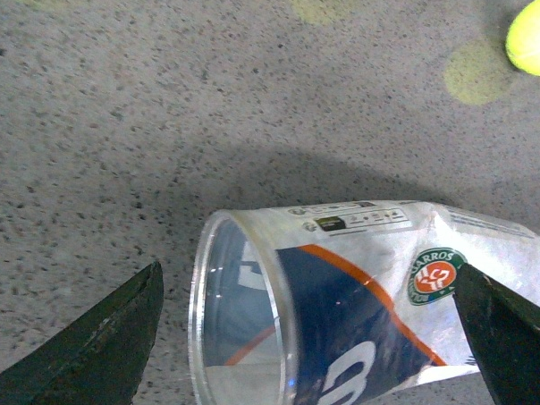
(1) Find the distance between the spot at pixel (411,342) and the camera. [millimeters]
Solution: 133 mm
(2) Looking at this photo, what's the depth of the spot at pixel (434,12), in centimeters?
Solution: 29.6 cm
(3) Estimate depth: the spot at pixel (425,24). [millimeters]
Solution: 286 mm
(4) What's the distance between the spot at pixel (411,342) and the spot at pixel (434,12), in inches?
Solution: 11.1 in
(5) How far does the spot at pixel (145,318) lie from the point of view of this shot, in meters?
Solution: 0.089 m
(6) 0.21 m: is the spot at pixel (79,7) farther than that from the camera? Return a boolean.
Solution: false
